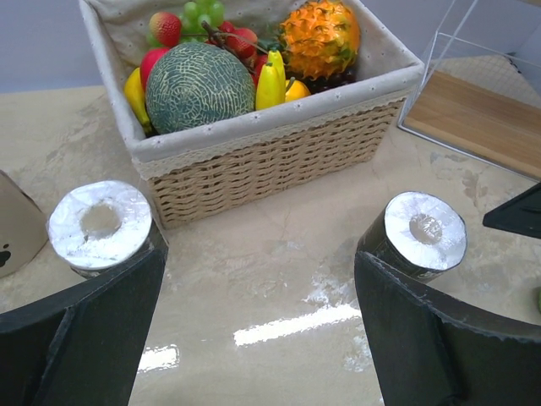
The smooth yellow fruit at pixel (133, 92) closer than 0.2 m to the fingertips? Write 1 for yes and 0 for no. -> 0
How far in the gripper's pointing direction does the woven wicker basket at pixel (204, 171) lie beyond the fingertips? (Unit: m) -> 0.194 m.
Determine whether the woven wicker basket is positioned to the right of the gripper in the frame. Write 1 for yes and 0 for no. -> 0
